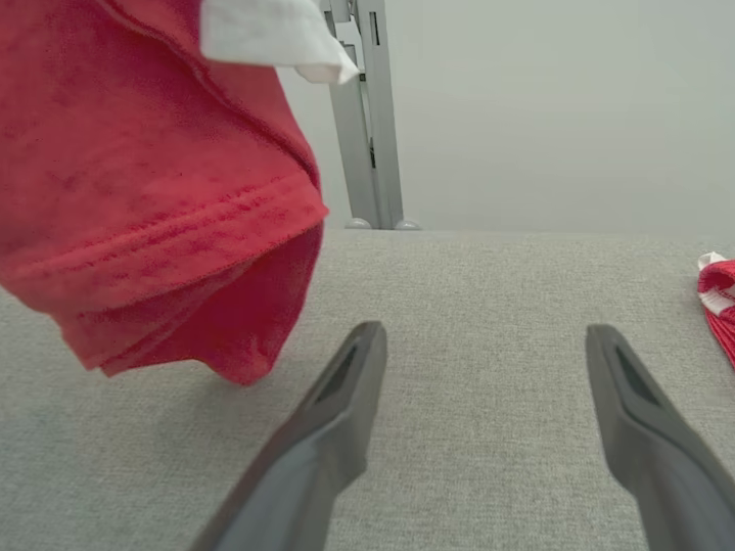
Where along the depth axis is the spot at pixel (64,19), counting from the camera?
5 inches
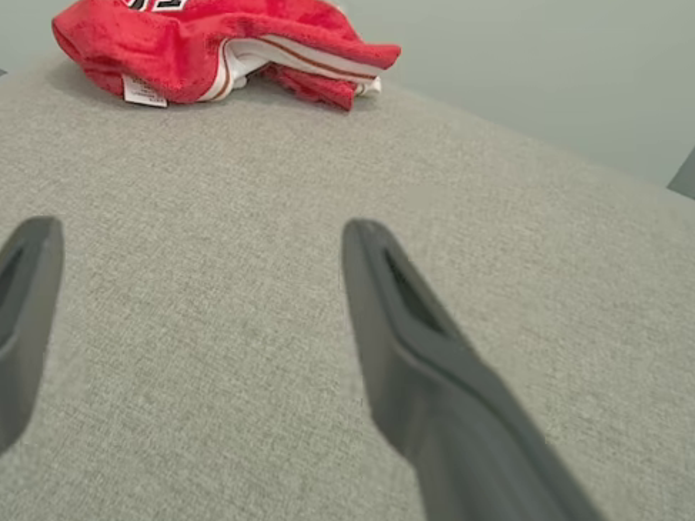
Where along the depth axis is the spot at pixel (553,290), counting from the camera?
14 inches
